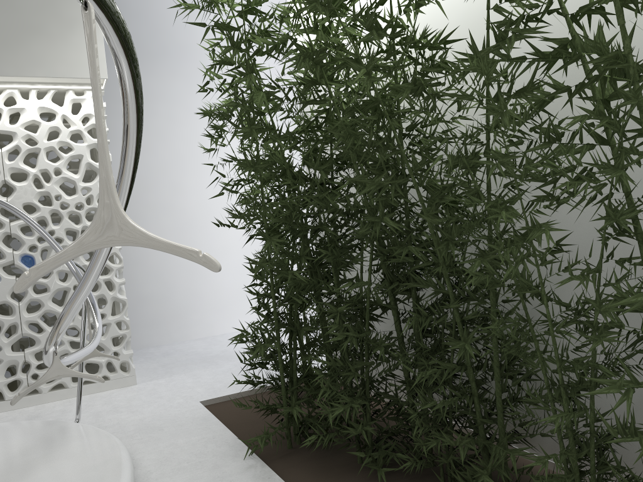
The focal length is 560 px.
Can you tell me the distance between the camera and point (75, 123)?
5694mm

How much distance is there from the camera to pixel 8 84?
5401 millimetres

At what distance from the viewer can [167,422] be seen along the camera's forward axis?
4.48 m

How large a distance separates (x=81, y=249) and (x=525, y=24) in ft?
6.61

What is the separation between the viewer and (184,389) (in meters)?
5.46

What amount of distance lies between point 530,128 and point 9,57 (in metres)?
4.77

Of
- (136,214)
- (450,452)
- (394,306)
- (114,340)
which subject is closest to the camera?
(450,452)

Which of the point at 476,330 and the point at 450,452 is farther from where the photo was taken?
the point at 450,452

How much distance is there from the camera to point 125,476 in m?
3.11

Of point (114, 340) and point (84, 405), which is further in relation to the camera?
point (114, 340)

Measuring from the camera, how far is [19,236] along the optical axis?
544 cm

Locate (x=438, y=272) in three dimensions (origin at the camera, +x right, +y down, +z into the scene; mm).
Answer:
(644, 174, 3061)

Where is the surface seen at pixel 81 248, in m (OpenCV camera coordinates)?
(-0.48, 0.02, 1.10)

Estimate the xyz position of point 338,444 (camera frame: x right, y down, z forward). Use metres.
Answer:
(0.11, 1.25, 3.43)

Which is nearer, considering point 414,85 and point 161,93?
point 414,85

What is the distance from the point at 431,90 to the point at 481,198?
0.55 meters

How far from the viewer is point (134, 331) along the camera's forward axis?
8.03 metres

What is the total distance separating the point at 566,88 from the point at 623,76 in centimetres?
35

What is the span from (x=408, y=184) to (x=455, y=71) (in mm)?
2068

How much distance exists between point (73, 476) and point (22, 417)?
2329 millimetres

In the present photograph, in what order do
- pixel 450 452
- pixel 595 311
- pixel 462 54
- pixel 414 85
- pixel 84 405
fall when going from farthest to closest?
pixel 84 405 → pixel 450 452 → pixel 414 85 → pixel 462 54 → pixel 595 311

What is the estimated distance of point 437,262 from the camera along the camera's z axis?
280cm

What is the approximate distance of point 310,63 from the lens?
9.29 ft
